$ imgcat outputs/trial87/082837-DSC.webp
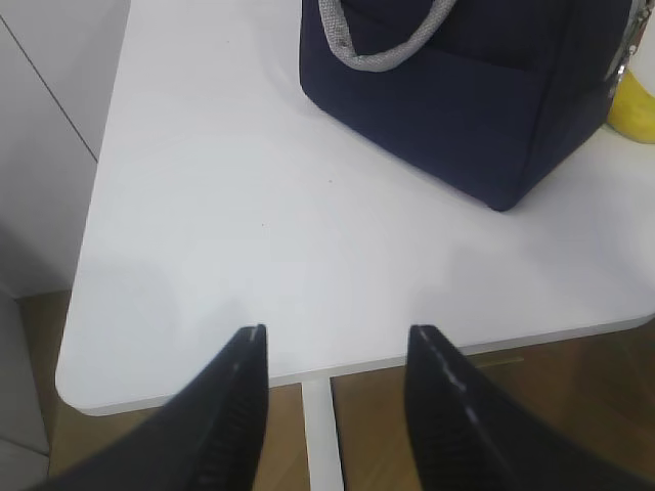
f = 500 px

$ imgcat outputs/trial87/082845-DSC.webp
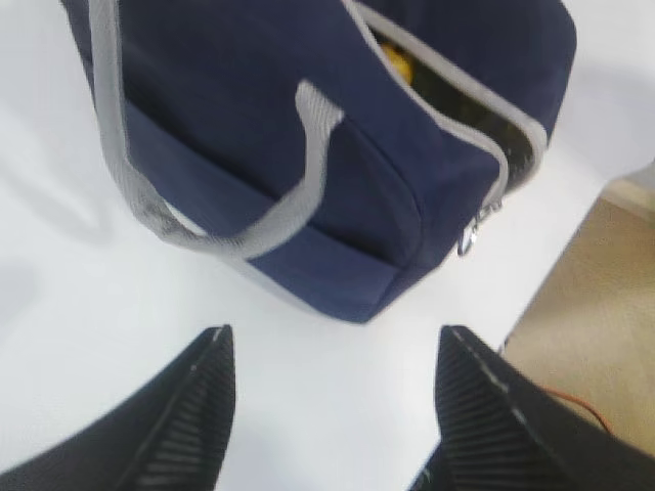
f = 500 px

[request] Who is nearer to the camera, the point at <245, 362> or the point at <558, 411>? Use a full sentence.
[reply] Between the point at <245, 362> and the point at <558, 411>, the lens is nearest to the point at <558, 411>.
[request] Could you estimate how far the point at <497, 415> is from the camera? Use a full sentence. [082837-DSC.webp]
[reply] Seen from the camera, the point at <497, 415> lies at a depth of 7.9 centimetres.
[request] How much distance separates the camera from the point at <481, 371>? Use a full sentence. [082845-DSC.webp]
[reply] The picture puts the point at <481, 371> at a depth of 9.2 centimetres.
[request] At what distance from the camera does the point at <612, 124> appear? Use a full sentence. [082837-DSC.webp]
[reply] Looking through the camera, the point at <612, 124> is about 38.7 centimetres away.
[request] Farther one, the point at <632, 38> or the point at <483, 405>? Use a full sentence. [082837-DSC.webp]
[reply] Between the point at <632, 38> and the point at <483, 405>, the one lying at greater depth is the point at <632, 38>.
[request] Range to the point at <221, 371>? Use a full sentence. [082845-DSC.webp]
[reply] Along the camera's viewing axis, the point at <221, 371> is 10.4 centimetres out.
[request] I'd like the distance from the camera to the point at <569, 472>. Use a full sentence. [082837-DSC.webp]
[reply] The estimated depth of the point at <569, 472> from the camera is 6.4 centimetres.
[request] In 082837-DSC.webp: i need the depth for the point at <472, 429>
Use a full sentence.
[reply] The camera's distance to the point at <472, 429> comes out to 7.5 centimetres.
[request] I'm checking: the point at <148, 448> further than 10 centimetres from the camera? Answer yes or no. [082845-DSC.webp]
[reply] no
